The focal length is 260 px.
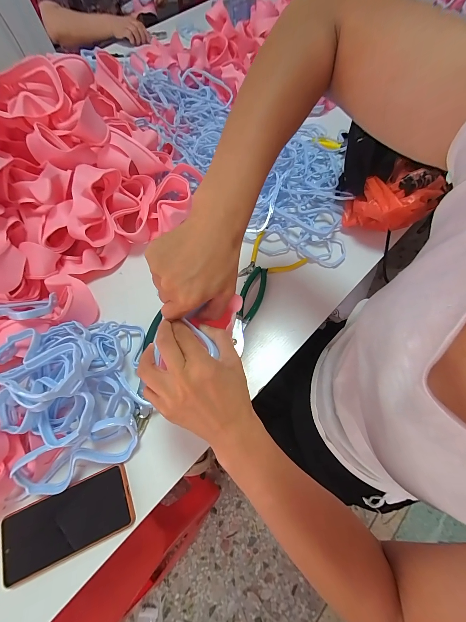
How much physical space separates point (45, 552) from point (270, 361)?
38.9 centimetres

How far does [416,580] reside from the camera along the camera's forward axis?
20.7 centimetres

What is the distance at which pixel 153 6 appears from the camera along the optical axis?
105.0 cm

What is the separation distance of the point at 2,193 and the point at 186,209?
303 millimetres

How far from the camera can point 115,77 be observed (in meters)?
0.584

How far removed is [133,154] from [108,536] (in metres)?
0.612

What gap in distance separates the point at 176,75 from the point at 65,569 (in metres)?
1.039

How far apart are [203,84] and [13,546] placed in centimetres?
101.8

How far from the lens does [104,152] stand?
483 mm

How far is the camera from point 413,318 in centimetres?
22.9

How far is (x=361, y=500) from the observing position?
45.2 centimetres

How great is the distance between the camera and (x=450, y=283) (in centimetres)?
20.0

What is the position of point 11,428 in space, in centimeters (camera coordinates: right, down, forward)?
(-28.5, 15.0, 33.4)

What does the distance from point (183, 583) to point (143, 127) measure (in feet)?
4.536

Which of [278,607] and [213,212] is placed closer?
[213,212]

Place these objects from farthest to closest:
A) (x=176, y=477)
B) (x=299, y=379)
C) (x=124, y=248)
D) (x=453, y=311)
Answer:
(x=299, y=379)
(x=124, y=248)
(x=176, y=477)
(x=453, y=311)

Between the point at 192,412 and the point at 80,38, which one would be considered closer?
the point at 192,412

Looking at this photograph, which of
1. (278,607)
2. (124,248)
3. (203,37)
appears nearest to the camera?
(124,248)

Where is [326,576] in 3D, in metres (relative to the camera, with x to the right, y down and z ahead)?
(0.076, 0.217, 0.212)

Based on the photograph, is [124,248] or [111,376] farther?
[124,248]

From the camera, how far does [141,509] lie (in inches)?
13.80

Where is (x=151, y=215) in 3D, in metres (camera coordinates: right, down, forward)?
(-0.166, -0.196, 0.532)

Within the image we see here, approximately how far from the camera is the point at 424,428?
8.42 inches
